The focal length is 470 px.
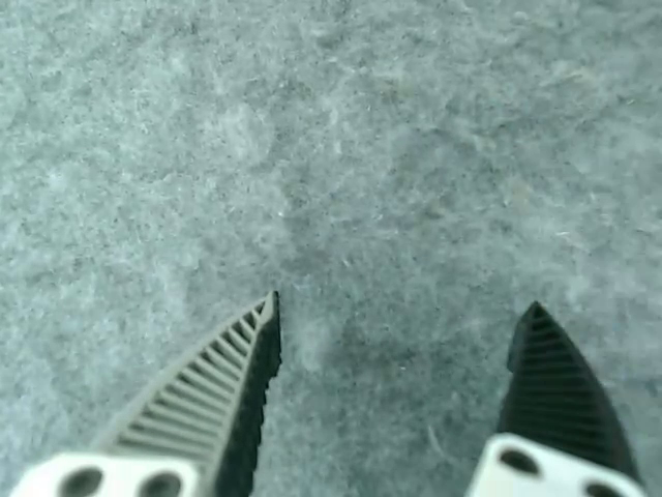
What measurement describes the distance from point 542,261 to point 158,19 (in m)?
0.161

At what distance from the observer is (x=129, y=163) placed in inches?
6.64

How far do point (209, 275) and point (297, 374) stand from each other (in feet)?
0.147

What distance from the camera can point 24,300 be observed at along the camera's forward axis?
16.5 centimetres

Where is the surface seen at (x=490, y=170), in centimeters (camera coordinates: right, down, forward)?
(5.6, -2.5, 15.9)

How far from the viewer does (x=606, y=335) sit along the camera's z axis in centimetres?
15.2

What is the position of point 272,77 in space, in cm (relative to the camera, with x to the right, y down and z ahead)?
(-1.8, -5.9, 16.9)

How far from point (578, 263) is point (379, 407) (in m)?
0.080

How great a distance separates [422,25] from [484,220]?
72mm

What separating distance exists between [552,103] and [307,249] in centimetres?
9.7

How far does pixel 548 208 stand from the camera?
0.516 feet

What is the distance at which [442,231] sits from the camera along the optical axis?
158mm

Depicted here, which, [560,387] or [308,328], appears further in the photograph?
[308,328]

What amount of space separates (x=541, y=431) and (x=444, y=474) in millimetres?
82

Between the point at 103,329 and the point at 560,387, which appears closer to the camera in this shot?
the point at 560,387

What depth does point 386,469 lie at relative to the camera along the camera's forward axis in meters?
0.151

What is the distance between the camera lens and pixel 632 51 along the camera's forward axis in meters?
0.162

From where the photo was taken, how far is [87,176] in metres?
0.169

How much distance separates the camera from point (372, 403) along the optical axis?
6.02 inches

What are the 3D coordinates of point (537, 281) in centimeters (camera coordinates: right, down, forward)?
(7.0, 1.2, 15.5)

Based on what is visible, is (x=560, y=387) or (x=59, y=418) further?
(x=59, y=418)
